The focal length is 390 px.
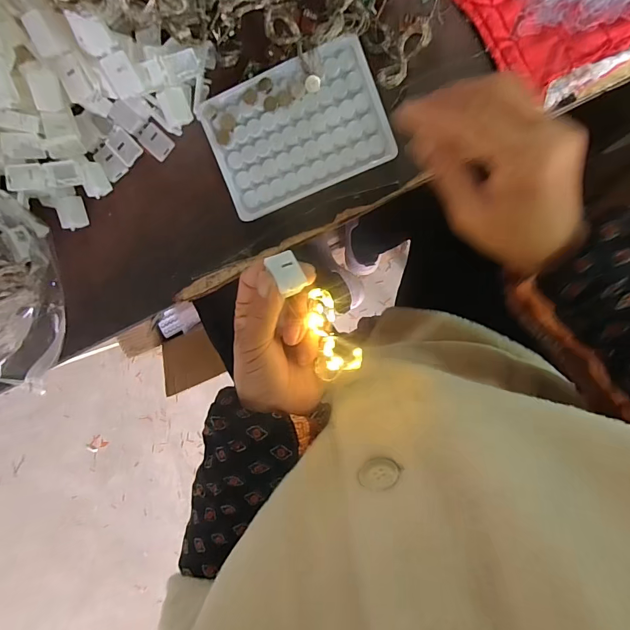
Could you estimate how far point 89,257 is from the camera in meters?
0.352

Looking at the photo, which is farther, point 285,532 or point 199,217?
point 199,217

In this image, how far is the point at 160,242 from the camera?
350mm

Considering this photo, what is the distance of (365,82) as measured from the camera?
0.290 m

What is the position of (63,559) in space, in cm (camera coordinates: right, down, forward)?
(-82.7, 80.4, 129.1)

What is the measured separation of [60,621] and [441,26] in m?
1.899

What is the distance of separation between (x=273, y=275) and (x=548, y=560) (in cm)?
19.3

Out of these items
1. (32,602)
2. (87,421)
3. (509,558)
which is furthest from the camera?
(32,602)

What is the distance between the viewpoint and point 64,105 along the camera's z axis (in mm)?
306

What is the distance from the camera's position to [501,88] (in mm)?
218

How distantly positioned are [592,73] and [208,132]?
0.942 ft

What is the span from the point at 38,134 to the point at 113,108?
0.060 meters

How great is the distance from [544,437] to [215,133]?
0.302m

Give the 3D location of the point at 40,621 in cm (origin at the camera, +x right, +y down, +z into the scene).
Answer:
(-94.2, 105.4, 135.0)

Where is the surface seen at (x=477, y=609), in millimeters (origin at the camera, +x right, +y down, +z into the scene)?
(67, 121, 161)

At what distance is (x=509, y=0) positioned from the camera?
0.930 ft

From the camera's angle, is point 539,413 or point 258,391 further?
point 258,391

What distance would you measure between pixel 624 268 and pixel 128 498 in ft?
4.464

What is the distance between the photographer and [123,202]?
34.4 cm

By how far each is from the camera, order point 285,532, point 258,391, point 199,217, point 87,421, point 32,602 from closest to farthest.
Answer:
point 285,532, point 258,391, point 199,217, point 87,421, point 32,602

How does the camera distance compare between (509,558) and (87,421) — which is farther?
(87,421)

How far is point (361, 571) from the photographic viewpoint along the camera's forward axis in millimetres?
187

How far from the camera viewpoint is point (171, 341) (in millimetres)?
917
